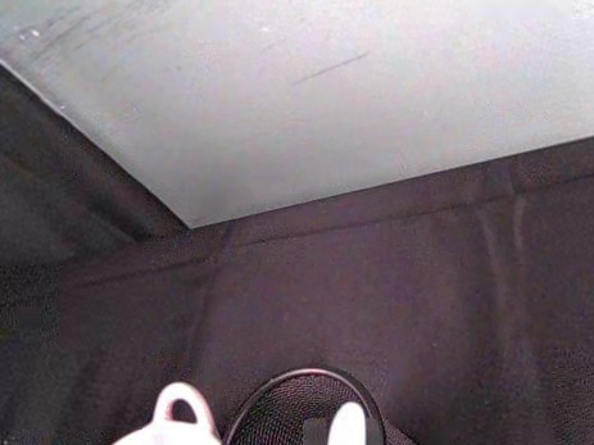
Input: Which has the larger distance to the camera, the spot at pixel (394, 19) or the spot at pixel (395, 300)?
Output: the spot at pixel (394, 19)
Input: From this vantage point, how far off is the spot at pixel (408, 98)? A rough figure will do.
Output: 756 mm
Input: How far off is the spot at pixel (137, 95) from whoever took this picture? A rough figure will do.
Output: 848 mm
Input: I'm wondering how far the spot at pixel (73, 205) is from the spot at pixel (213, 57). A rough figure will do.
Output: 421 mm
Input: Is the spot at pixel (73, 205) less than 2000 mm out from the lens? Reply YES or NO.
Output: YES
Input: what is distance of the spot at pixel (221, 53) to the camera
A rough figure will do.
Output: 750 mm
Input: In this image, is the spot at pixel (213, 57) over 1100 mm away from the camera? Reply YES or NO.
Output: NO
